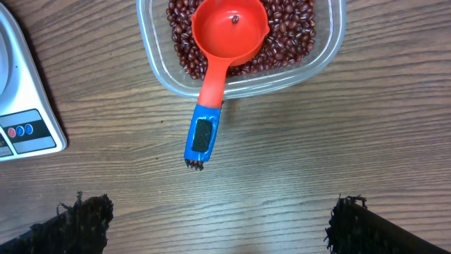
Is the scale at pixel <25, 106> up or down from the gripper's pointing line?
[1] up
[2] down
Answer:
[2] down
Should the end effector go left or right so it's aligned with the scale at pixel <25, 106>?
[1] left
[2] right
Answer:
[1] left
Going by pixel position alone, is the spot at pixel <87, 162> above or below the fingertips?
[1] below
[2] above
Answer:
[2] above
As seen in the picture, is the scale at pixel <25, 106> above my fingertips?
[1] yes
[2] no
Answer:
[1] yes
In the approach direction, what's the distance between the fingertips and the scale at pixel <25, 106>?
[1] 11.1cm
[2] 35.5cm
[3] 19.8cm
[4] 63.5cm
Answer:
[3] 19.8cm
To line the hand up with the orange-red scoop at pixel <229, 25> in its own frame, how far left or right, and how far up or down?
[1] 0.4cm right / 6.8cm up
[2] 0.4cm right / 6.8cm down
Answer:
[1] 0.4cm right / 6.8cm up
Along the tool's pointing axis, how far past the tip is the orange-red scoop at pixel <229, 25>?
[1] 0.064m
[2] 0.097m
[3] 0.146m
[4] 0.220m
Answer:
[3] 0.146m
